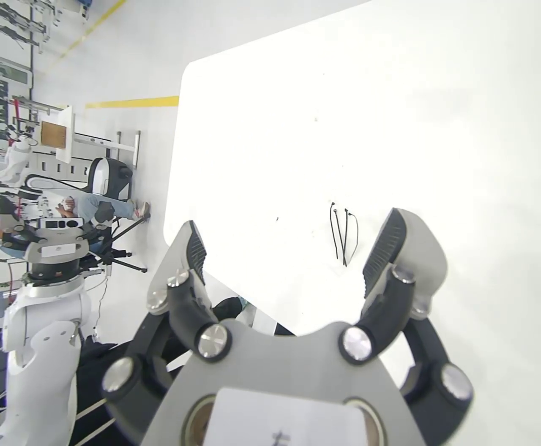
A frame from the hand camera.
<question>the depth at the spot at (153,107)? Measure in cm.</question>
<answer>220.5 centimeters</answer>
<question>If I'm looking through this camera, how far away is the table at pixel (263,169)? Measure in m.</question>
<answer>0.419 meters</answer>
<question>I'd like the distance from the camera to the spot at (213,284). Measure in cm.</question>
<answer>161.6 centimeters</answer>
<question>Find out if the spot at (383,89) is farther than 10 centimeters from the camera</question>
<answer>yep</answer>
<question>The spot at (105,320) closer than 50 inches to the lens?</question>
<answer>nope</answer>
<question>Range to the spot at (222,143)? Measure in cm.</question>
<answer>49.8 centimeters</answer>
